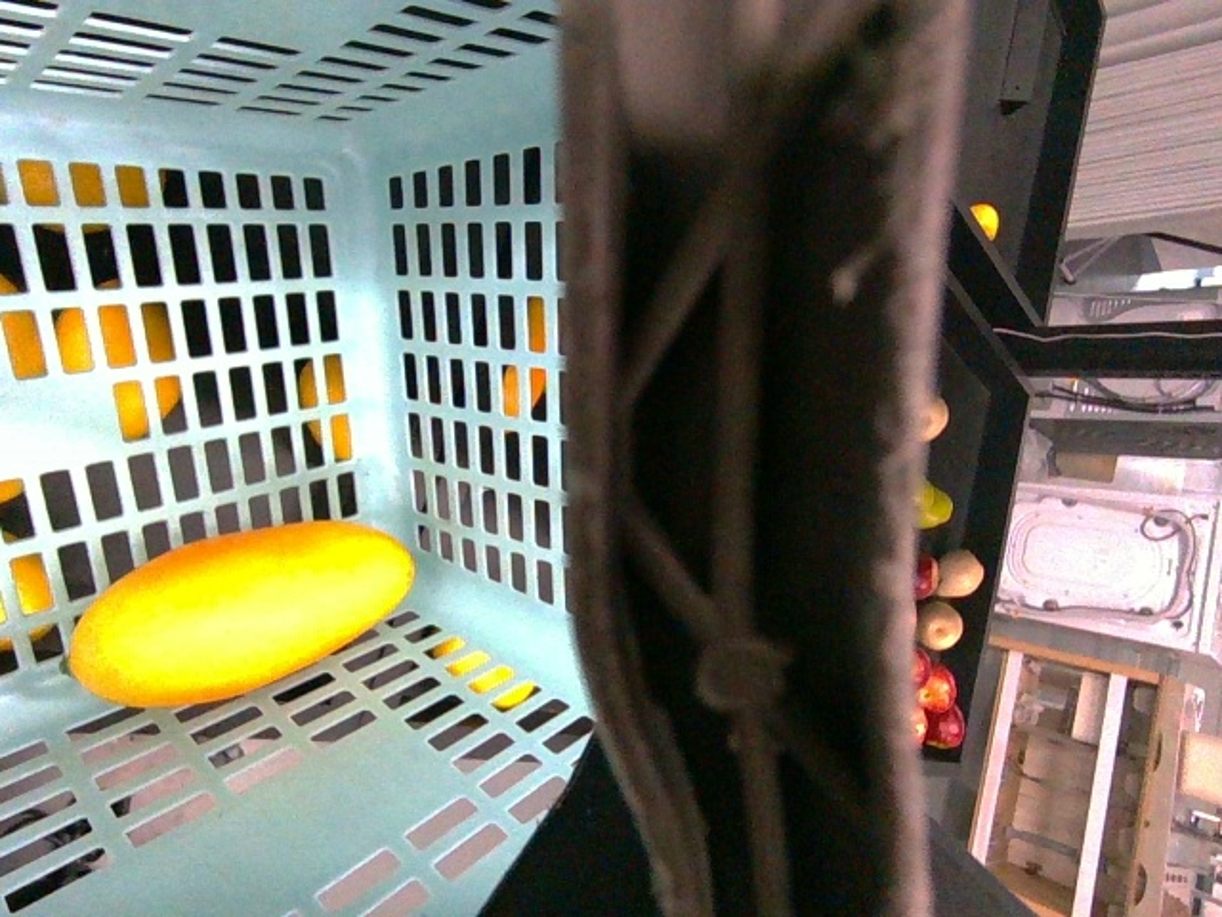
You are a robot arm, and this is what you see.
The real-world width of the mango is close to 58 millimetres.
